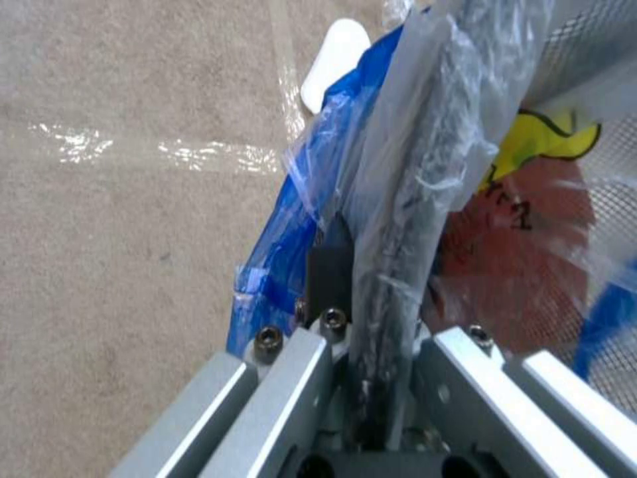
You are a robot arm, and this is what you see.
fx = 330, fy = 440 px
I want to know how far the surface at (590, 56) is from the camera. 0.131 metres
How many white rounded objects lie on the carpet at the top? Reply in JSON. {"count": 1}
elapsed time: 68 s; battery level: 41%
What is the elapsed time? The elapsed time is 68 s.
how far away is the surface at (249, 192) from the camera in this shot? 0.543 metres
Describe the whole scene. A metal gripper is seen close up with crumpled clear plastic between its jaws, and shiny blue plastic beside it. On the left is a beige carpet-like surface with strips of clear tape and a white rounded object near the top. On the right is a whitish mesh with a reddish-brown and yellow item showing through clear plastic.
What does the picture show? A robotic gripper's metal jaws around crumpled clear plastic, above a beige carpeted surface and next to a whitish mesh.
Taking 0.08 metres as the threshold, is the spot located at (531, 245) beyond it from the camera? yes
